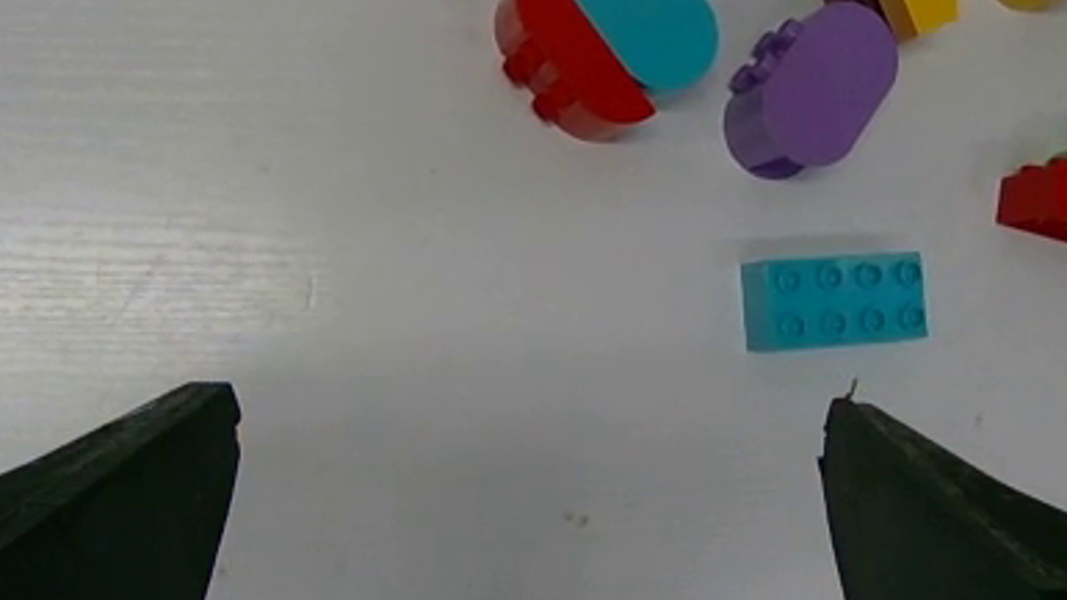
1. To decrease the gap between the red studded plastic brick seen at x=1060, y=203 and the cyan rectangular studded brick seen at x=838, y=300 by moving only the red studded plastic brick seen at x=1060, y=203, do I sweep it right or left in the image?
left
2. If you nudge a selection box from the cyan rectangular studded brick seen at x=838, y=300 to the red studded plastic brick seen at x=1060, y=203 on this image using arrow keys, do you press right or left?
right
